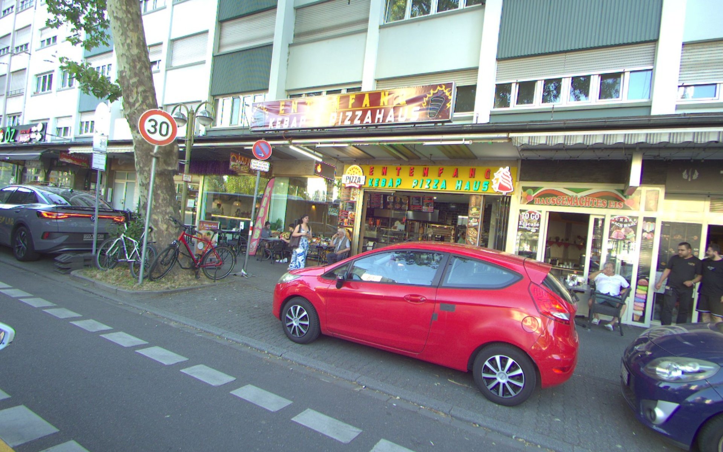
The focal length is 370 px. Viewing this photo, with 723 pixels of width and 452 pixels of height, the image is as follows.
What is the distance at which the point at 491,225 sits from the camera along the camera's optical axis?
42.1ft

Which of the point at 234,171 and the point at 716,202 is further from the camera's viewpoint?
the point at 234,171

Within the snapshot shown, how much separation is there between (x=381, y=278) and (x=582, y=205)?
20.4ft

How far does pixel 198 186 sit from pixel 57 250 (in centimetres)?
757

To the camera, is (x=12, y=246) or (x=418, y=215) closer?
(x=12, y=246)

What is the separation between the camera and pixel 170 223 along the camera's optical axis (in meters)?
7.13

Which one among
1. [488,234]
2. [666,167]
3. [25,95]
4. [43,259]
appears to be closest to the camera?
[666,167]

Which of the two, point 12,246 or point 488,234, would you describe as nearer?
point 12,246

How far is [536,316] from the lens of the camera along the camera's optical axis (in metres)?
3.56

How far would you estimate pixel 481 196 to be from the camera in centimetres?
954

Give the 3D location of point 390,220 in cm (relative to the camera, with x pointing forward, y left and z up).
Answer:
(1724, -126, 69)

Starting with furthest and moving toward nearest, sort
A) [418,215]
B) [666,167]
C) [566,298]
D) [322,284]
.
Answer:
[418,215]
[666,167]
[322,284]
[566,298]

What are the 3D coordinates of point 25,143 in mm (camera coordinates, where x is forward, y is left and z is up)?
(19008, 17268, 4558)

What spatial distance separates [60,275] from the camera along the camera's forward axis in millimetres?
7101

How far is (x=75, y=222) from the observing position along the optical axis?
796 centimetres

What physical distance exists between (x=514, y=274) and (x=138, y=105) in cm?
658

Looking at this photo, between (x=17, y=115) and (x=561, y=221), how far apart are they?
33078mm

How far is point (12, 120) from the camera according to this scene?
2543 cm

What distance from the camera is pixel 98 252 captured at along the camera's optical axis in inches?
291

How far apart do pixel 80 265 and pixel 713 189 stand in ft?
41.0

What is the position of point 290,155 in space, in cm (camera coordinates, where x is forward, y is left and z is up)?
(1194, 232, 250)

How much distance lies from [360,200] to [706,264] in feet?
26.0

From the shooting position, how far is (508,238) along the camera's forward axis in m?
10.3
